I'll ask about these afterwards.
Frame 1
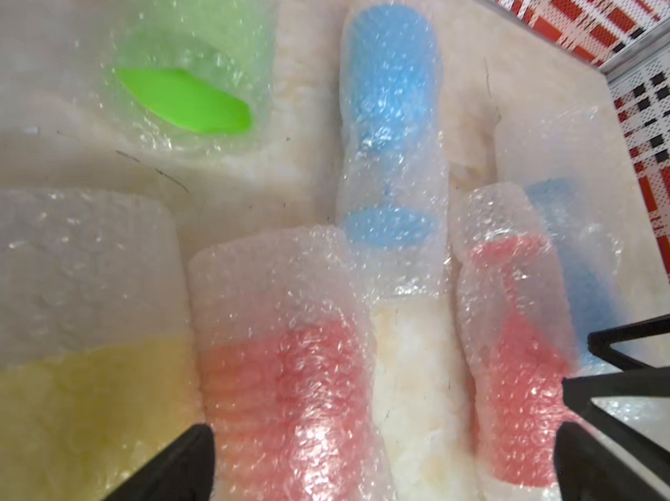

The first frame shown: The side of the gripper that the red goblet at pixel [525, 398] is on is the right.
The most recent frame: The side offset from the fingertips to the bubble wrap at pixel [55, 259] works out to 12cm to the left.
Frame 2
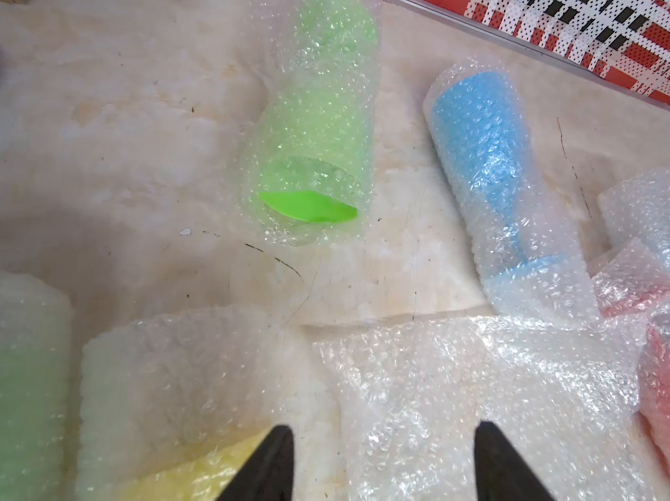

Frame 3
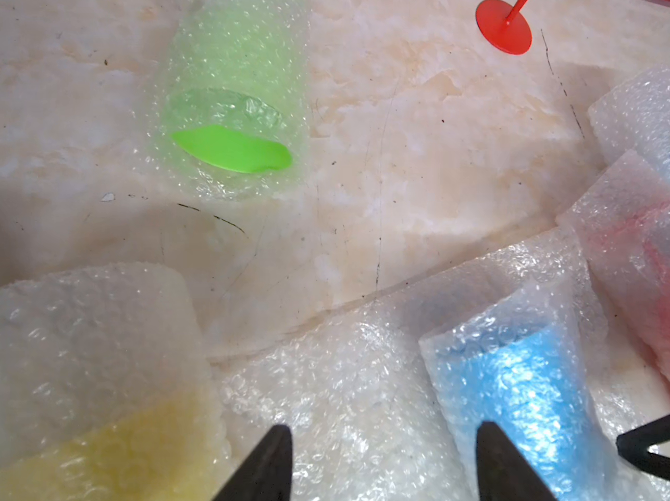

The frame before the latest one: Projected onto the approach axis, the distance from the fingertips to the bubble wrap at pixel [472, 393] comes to 14cm.
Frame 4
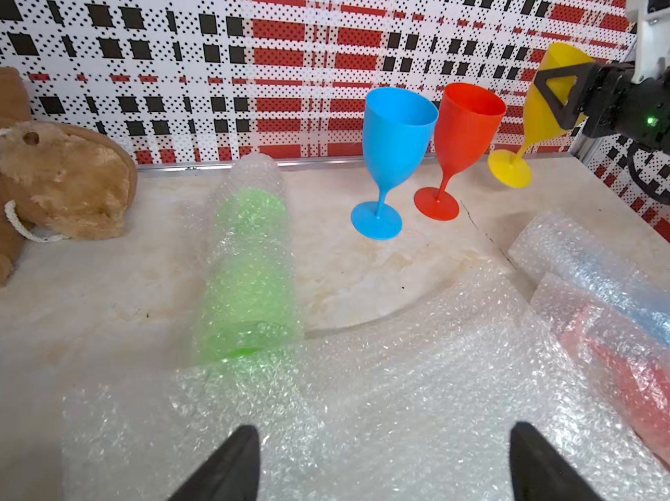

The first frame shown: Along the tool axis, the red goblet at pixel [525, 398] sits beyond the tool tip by 12cm.
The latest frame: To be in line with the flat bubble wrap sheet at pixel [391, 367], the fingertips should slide 1cm to the right.
